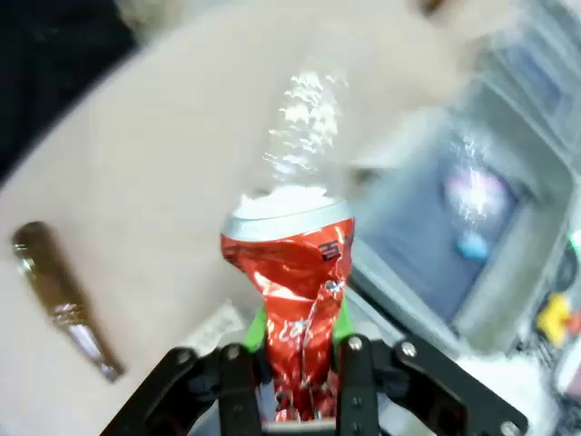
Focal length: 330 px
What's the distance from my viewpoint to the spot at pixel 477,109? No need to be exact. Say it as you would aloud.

Thirty-seven centimetres.

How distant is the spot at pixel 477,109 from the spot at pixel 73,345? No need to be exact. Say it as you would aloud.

Fifty-eight centimetres.

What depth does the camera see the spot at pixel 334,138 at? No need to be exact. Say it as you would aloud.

Thirty-nine centimetres.

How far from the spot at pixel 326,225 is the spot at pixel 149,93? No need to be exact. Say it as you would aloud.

Thirty-five centimetres.

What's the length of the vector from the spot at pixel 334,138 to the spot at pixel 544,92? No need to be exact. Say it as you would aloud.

Forty-seven centimetres.

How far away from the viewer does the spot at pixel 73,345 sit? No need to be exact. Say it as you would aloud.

Thirty centimetres.

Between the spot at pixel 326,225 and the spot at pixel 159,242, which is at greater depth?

The spot at pixel 159,242.

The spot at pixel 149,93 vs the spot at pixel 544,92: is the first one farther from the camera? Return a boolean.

False

